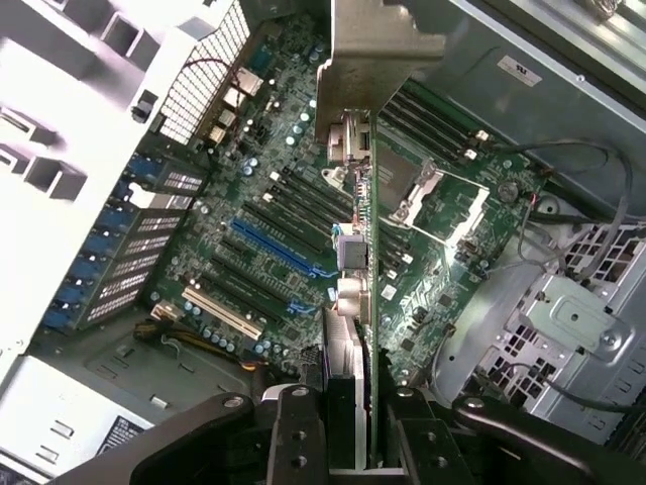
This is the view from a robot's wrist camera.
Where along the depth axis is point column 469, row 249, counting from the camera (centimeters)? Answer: Maybe 38 centimeters.
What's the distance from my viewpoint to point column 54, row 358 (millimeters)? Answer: It's roughly 262 millimeters from the lens.
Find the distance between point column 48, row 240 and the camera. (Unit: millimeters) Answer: That's 406 millimeters.
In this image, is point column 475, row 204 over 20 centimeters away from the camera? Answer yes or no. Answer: yes
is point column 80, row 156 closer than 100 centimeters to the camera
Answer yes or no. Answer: yes
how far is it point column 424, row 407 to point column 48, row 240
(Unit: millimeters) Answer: It's about 434 millimeters.
